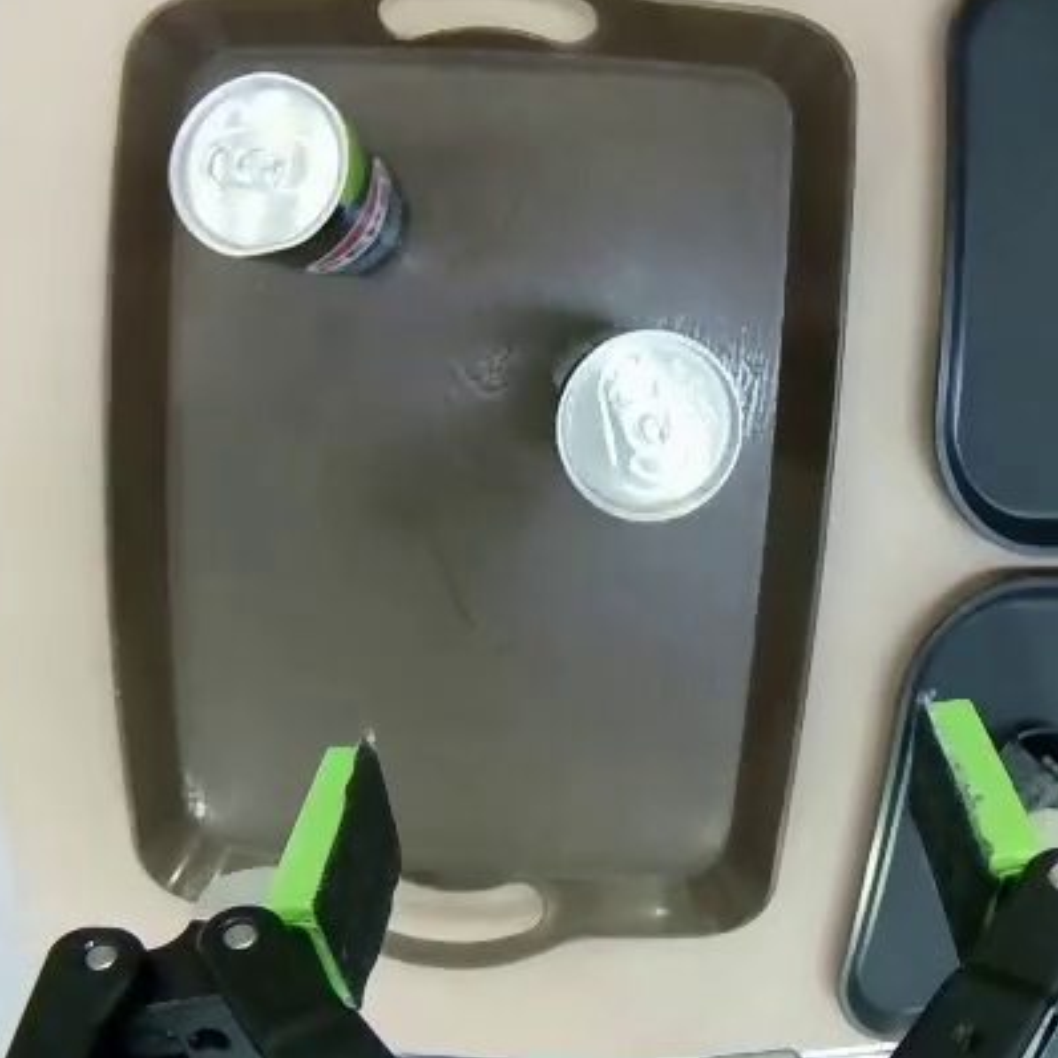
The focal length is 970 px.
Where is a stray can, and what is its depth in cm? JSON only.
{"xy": [272, 176], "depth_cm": 24.8}
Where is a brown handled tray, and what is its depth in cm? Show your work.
Pixel: (354, 548)
Endpoints: (108, 438), (828, 475)
Size in pixels = sqrt((828 - 108)^2 + (475 - 438)^2) = 721 px
Actual size ≈ 28.9 cm
Depth = focal length * actual size / size in pixels = 970 * 28.9 / 721 = 38.9 cm
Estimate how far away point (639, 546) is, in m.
0.389
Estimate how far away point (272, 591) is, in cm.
38.8
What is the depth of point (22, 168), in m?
0.360
